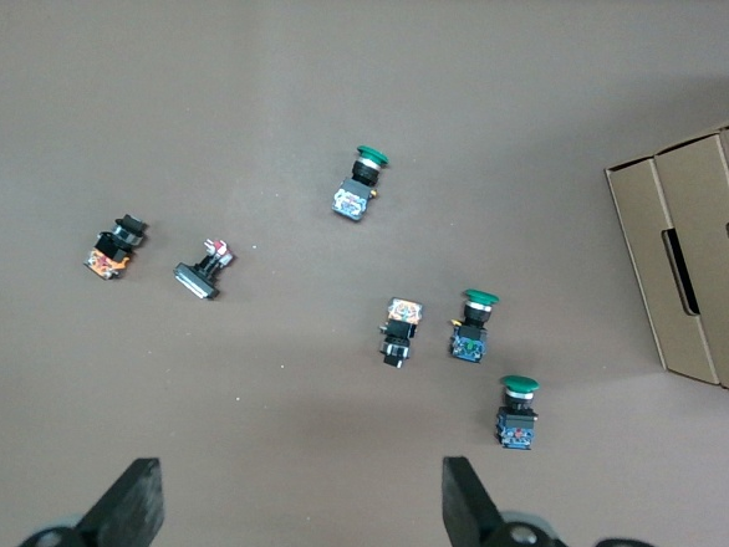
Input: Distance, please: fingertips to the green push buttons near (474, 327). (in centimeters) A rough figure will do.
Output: 41
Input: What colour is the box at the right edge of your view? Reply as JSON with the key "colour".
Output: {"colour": "brown"}
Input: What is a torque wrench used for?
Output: It is used to tighten a nut or bolt to a specific torque.
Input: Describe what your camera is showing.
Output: Several small electrical switches and push buttons lie scattered on a plain greyish surface, with a cardboard box at the right and two dark gripper fingers at the bottom.
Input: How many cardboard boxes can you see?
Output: Just one box
